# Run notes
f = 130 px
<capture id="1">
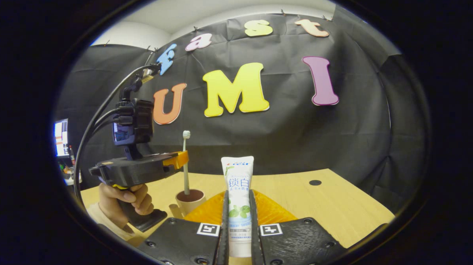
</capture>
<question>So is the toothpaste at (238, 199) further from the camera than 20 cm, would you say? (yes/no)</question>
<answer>No.</answer>
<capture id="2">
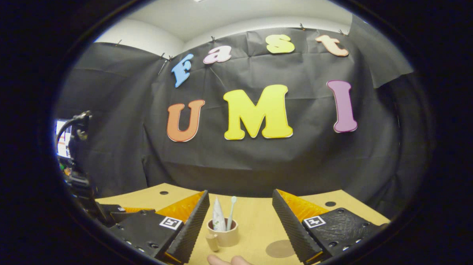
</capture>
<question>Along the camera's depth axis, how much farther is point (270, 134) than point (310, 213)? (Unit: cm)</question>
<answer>Around 54.7 cm.</answer>
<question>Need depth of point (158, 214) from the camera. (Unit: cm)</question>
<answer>Around 6.7 cm.</answer>
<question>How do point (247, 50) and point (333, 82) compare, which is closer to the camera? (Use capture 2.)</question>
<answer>Point (333, 82).</answer>
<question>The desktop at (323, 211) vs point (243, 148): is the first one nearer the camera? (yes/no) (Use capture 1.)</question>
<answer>Yes.</answer>
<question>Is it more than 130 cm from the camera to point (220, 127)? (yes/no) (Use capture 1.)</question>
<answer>No.</answer>
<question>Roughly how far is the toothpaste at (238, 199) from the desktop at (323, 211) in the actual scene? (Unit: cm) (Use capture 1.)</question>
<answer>Around 33.0 cm.</answer>
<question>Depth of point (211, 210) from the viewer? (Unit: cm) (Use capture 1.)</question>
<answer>Around 9.1 cm.</answer>
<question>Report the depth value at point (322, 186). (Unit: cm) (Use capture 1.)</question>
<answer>Around 37.1 cm.</answer>
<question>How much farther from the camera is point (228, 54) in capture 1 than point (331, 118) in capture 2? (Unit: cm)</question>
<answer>19.6 cm.</answer>
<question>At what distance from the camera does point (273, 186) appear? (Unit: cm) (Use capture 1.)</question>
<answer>Around 46.7 cm.</answer>
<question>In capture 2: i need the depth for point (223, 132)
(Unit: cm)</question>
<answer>Around 71.1 cm.</answer>
